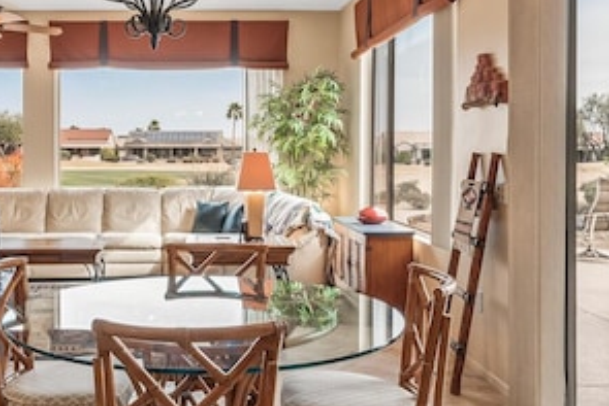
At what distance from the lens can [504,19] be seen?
344cm

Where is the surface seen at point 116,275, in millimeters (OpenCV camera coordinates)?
(-1648, 623, 5689)

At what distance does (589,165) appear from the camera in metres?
2.98

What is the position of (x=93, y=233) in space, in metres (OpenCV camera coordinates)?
(-2.06, 0.30, 6.30)

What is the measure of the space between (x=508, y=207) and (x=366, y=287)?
1.58 metres

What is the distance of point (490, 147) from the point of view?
3.67 m

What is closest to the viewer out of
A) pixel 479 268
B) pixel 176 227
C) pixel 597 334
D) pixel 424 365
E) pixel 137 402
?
pixel 137 402

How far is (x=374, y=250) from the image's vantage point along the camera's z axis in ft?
15.4

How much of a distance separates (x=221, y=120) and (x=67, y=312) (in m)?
5.00

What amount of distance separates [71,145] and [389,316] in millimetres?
5360

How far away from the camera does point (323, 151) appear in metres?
6.52

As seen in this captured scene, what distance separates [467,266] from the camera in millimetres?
3918

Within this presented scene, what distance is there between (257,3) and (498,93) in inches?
147

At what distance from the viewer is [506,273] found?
3.49 metres

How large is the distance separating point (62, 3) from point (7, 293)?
4830 millimetres

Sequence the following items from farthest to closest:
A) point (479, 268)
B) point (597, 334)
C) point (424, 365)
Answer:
point (479, 268)
point (597, 334)
point (424, 365)

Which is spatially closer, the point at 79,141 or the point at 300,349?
the point at 300,349

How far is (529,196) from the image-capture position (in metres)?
3.07

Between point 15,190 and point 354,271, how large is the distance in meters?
3.58

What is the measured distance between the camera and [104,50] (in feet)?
22.1

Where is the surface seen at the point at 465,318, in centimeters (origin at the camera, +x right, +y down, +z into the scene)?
(81, 59, 365)

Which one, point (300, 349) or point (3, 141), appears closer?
point (300, 349)

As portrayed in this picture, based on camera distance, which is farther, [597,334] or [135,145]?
[135,145]
